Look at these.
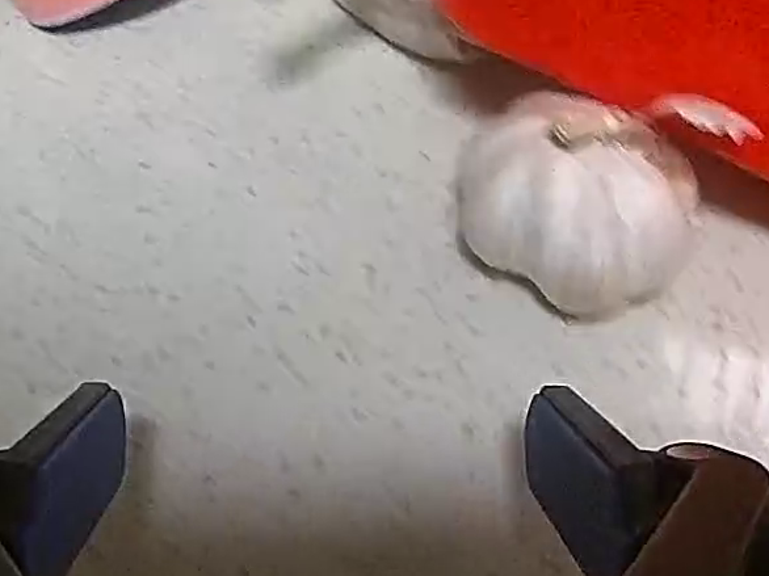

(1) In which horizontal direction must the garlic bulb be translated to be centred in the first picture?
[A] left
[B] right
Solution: A
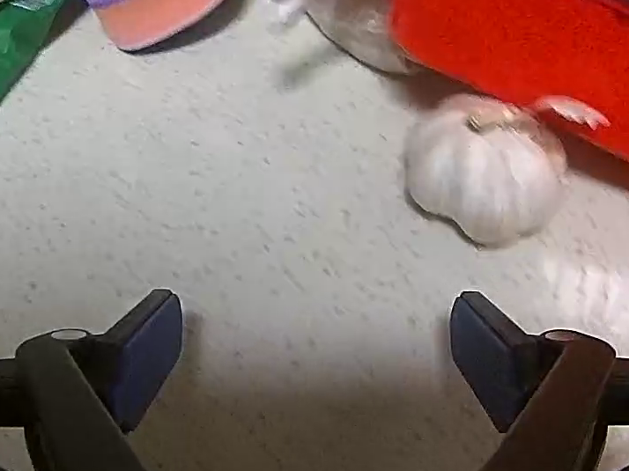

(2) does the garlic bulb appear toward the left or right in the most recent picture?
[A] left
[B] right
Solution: B
